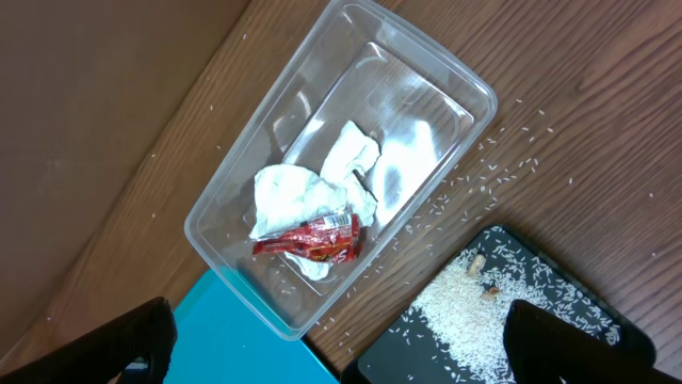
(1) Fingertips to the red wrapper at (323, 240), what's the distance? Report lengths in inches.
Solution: 12.6 inches
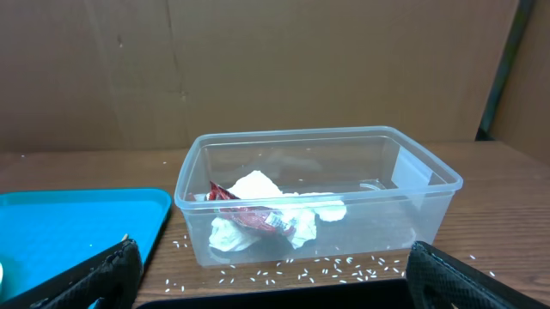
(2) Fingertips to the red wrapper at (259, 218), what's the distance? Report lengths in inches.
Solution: 8.0 inches
